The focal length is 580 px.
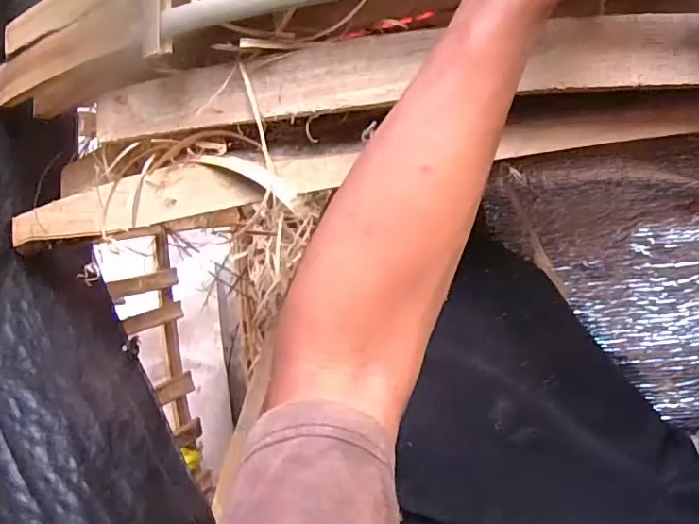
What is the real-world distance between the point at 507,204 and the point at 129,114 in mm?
375

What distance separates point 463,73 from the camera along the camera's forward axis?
26.5cm

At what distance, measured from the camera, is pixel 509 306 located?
475mm

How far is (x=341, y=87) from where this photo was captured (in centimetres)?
41.6

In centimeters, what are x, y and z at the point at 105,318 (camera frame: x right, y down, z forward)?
(-33.2, 6.7, 72.1)

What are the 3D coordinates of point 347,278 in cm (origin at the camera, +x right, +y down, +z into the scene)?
(-0.1, 0.7, 26.6)

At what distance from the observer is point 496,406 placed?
41.9cm

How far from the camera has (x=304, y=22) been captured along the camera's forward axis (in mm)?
431

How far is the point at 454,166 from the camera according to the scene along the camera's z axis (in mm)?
265

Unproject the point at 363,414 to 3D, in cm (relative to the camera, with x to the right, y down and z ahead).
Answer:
(0.4, 6.3, 24.0)

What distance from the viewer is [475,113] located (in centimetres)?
26.5

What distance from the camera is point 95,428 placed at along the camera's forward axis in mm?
597

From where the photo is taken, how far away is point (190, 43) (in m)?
0.478
